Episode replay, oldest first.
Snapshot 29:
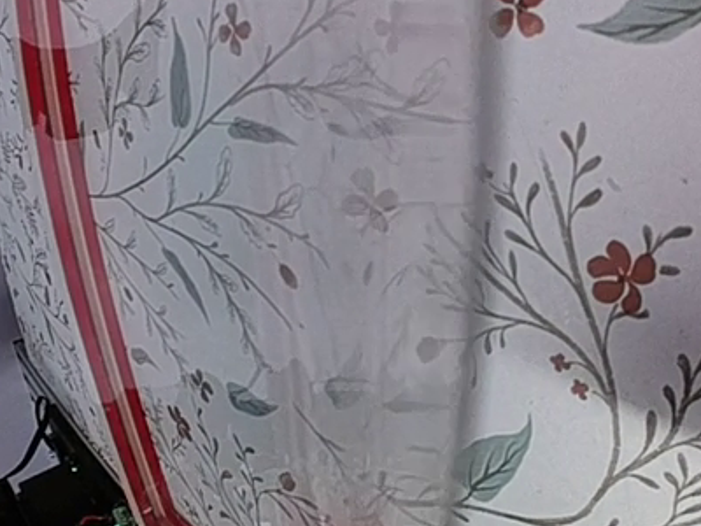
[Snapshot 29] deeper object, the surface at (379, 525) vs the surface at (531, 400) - the surface at (379, 525)
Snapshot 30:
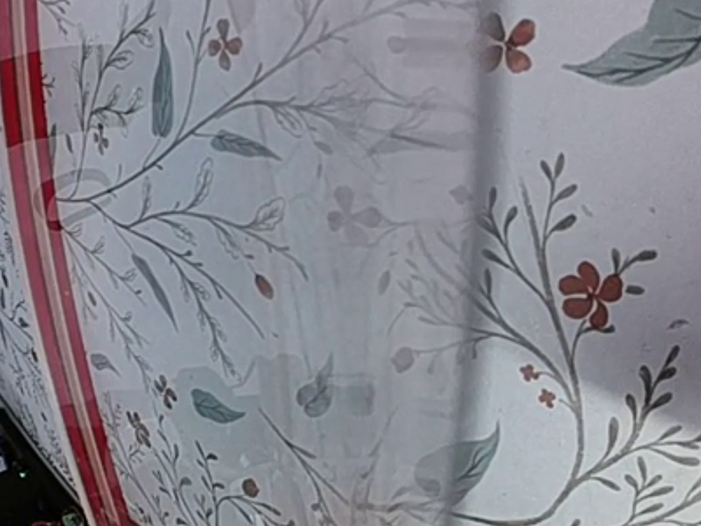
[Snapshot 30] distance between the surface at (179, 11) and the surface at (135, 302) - 0.116m
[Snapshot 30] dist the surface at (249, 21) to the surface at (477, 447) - 0.120m
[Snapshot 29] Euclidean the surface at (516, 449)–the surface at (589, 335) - 0.035m
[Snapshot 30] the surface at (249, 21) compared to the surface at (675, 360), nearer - the surface at (675, 360)
